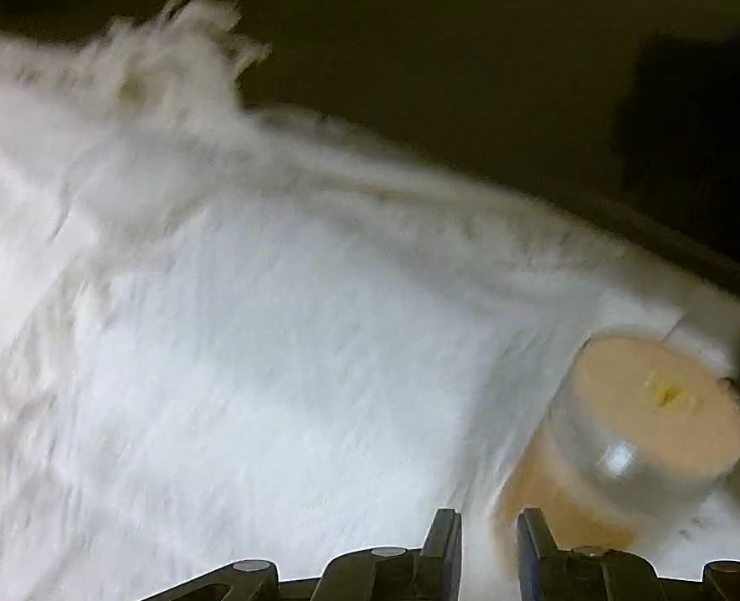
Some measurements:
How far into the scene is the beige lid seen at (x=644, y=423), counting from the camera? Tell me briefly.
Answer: Roughly 0.194 metres from the viewpoint.
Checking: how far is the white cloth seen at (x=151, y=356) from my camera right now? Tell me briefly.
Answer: 0.277 metres from the camera.
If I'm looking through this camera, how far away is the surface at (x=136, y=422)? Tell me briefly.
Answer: Depth: 0.260 metres.
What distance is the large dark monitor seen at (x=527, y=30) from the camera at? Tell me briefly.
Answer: Around 0.314 metres.
